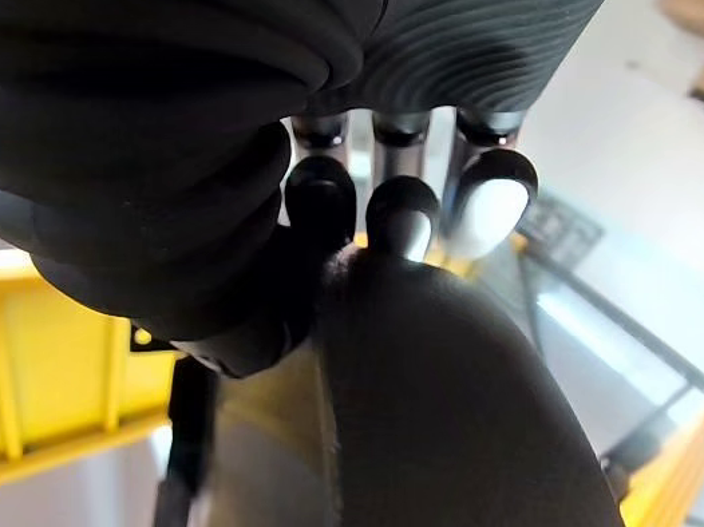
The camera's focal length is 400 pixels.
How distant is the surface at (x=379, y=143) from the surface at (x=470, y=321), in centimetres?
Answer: 7
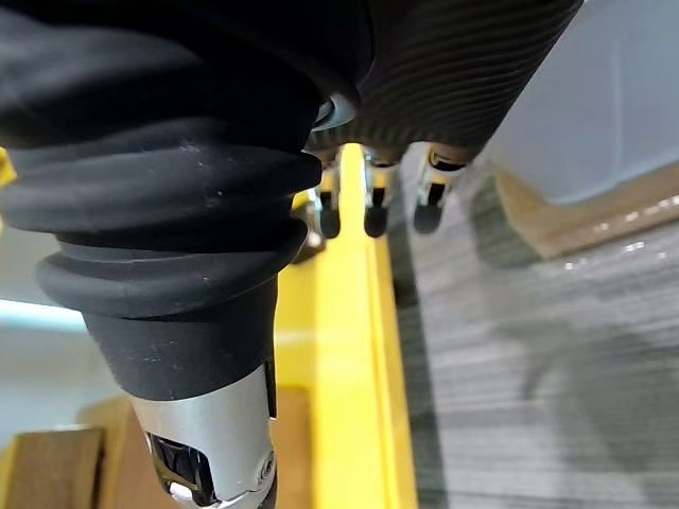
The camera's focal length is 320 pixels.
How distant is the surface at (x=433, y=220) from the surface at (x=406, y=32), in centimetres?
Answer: 10
